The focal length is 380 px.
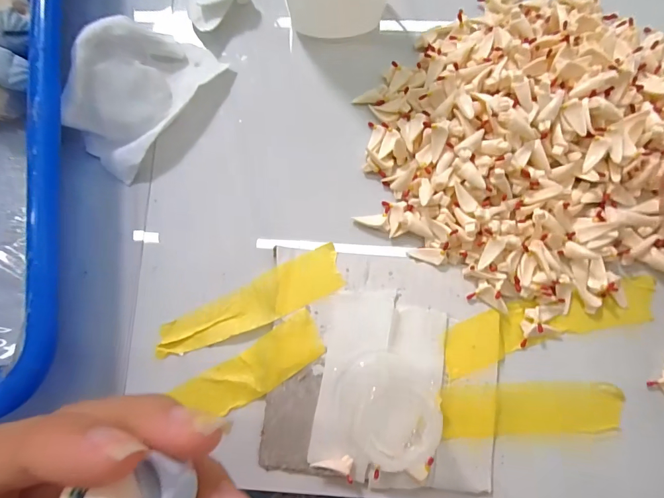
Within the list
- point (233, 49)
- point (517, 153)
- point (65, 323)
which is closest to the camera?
point (65, 323)

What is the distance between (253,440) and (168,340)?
5.4 centimetres

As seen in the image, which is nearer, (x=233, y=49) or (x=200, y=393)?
(x=200, y=393)

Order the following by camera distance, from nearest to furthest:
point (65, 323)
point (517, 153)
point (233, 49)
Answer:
point (65, 323)
point (517, 153)
point (233, 49)

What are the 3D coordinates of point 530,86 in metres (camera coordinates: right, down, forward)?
(0.082, -0.067, 0.164)

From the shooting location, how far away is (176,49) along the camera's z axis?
0.581 ft

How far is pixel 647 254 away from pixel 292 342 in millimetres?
151

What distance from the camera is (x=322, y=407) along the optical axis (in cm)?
14.7

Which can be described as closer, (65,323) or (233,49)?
(65,323)

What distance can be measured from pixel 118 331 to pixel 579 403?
19.2cm

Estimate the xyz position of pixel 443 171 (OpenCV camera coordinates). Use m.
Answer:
(0.046, -0.032, 0.161)

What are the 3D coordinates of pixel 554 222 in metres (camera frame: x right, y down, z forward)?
(0.091, -0.010, 0.160)

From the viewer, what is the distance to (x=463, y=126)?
160mm

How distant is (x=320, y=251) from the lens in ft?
0.530

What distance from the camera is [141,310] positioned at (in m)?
0.158

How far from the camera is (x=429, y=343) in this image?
5.97 inches

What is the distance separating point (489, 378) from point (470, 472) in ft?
0.122

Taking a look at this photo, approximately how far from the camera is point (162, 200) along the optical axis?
0.555ft

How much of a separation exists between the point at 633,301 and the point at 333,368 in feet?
0.424

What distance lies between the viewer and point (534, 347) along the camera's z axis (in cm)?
15.8

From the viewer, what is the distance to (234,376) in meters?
0.152

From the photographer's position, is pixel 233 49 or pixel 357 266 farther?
pixel 233 49

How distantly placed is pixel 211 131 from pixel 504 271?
14.1 centimetres
